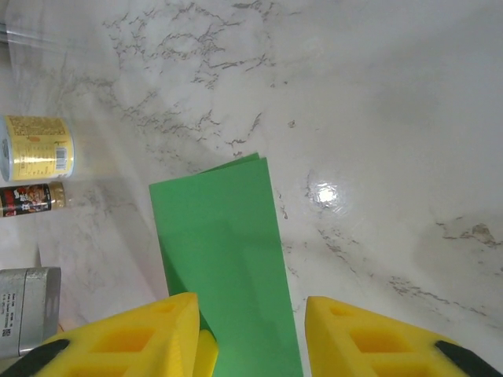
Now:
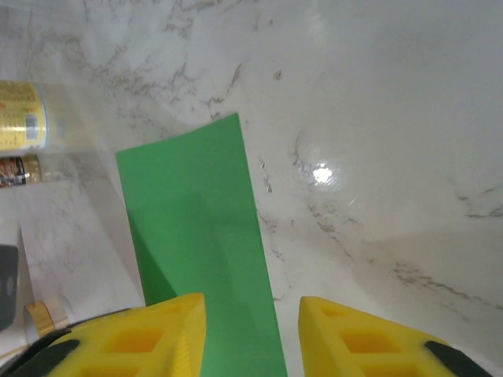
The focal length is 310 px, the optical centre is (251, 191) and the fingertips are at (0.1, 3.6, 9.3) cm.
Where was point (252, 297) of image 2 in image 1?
[272, 310]
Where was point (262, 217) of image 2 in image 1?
[281, 241]
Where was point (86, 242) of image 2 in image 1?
[110, 263]
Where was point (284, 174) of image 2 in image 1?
[298, 204]
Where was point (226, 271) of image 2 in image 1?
[248, 288]
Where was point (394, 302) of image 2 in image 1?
[392, 309]
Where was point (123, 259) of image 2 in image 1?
[148, 280]
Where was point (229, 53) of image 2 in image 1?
[250, 103]
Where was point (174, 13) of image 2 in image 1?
[201, 69]
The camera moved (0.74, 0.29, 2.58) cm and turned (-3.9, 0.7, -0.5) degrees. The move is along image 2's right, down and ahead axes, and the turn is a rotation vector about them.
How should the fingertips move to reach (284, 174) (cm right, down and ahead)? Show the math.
Same point in image 1: (298, 204)
Lens distortion: small
Corrected for the turn = (298, 204) rotated by (3.9, -0.7, 0.5) degrees = (294, 183)
Parallax in x = 294 − 284 = 10 px
Pixels from centre = 294 − 251 = 43 px
Depth = (focal length × move right − pixels from centre × move ahead) ÷ parallax = (310 × 0.74 − 43 × 2.58) ÷ 10 = (229.4 − 110.94) ÷ 10 = 118.46 ÷ 10 = 11.8 cm
Right of the camera = (x − centre x) × depth ÷ focal length = (284 − 251) × 11.8 ÷ 310 = 1.3 cm
Down from the camera = (y − centre y) × depth ÷ focal length = (174 − 191) × 11.8 ÷ 310 = -0.6 cm
Offset = (right, down, depth) − fingertips = (1.3, -0.6, 11.8) − (0.1, 3.6, 9.3) = (1.2, -4.2, 2.5) cm
If I closed now, would that point be between the fingertips? no
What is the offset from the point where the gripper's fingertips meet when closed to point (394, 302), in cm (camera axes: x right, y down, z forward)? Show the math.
Same point in image 1: (392, 309)
Lens distortion: small
Corrected for the turn = (392, 309) rotated by (3.9, -0.7, 0.5) degrees = (383, 286)
Parallax in y = 286 − 302 = -16 px
Pixels from centre = 286 − 191 = 95 px
Depth = (focal length × move down − pixels from centre × move ahead) ÷ parallax = (310 × 0.29 − 95 × 2.58) ÷ (-16) = (89.9 − 245.1) ÷ (-16) = -155.2 ÷ (-16) = 9.7 cm
Right of the camera = (x − centre x) × depth ÷ focal length = (394 − 251) × 9.7 ÷ 310 = 4.5 cm
Down from the camera = (y − centre y) × depth ÷ focal length = (302 − 191) × 9.7 ÷ 310 = 3.5 cm
Offset = (right, down, depth) − fingertips = (4.5, 3.5, 9.7) − (0.1, 3.6, 9.3) = (4.4, -0.1, 0.4) cm
If I closed now, would that point be between the fingertips? maybe
